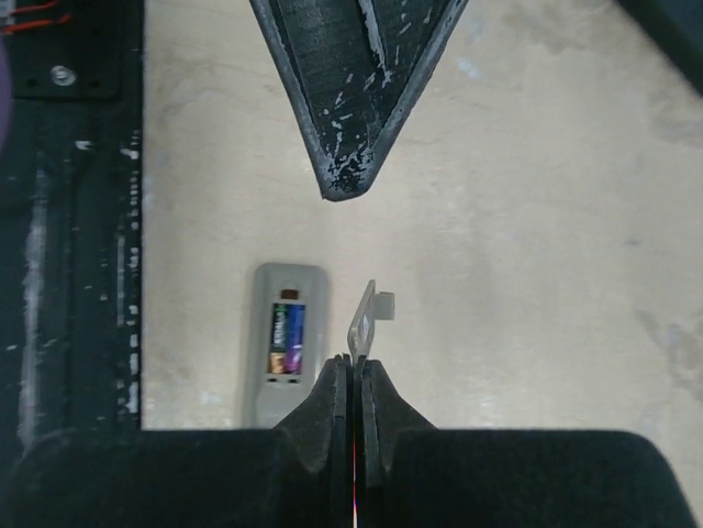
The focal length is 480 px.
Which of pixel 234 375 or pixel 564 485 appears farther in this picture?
pixel 234 375

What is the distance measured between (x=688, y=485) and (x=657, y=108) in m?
0.302

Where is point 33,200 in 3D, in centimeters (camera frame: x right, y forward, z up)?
(-21.4, 32.3, 4.2)

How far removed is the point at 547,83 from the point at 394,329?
0.242m

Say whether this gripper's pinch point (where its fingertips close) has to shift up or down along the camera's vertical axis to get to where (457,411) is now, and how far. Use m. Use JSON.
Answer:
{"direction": "down", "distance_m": 0.076}

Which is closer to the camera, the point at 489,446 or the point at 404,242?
the point at 489,446

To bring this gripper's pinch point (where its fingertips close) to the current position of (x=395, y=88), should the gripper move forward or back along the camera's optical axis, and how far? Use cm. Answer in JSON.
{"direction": "back", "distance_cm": 3.1}

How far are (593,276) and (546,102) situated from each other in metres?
0.146

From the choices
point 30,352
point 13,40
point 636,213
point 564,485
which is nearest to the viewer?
point 564,485

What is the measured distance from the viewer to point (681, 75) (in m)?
0.406

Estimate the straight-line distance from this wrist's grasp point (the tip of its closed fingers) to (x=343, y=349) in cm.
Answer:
18.6

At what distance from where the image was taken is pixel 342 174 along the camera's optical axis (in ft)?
0.414

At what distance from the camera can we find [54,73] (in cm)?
33.7

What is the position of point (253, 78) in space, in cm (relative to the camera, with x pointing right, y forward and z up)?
(-7.4, 36.3, 14.0)

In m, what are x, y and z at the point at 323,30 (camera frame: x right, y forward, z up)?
(-0.006, 0.112, 0.054)

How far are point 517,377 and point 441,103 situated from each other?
217 millimetres

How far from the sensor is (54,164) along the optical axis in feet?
1.085

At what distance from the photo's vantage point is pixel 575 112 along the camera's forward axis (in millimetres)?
389

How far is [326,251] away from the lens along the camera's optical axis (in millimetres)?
344

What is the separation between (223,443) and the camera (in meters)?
0.034

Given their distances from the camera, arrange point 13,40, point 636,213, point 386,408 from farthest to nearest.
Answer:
point 636,213 > point 13,40 > point 386,408

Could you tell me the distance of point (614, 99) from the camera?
395mm

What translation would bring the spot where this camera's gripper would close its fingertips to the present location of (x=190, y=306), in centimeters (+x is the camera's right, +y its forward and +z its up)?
(-11.1, 17.9, -0.1)

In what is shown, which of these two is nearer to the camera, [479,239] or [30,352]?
[30,352]

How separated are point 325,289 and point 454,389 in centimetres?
11.5

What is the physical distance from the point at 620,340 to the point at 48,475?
39.6cm

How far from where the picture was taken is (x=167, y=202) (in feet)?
1.112
